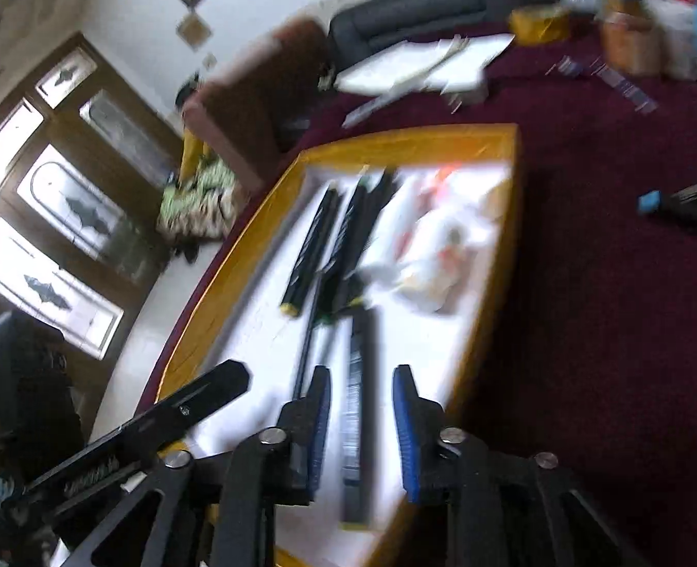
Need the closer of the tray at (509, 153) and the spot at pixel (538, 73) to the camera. tray at (509, 153)
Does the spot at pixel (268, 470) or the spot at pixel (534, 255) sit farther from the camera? spot at pixel (534, 255)
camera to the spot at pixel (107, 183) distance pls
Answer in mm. 2120
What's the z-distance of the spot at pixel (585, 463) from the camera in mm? 98
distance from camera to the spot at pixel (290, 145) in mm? 1300
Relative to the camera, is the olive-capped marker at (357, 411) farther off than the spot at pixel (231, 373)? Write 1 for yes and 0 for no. 1
